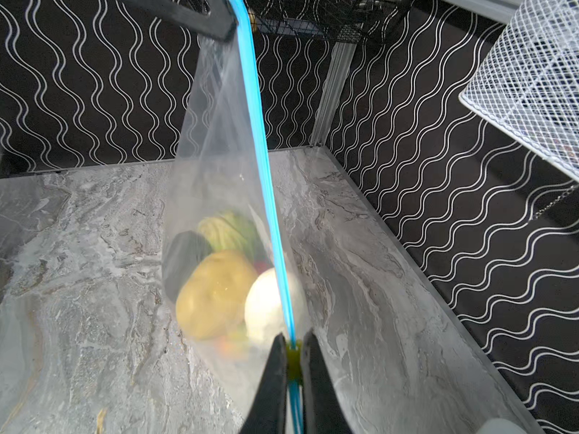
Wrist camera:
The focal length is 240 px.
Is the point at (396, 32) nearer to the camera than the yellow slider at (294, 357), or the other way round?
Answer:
It's the yellow slider at (294, 357).
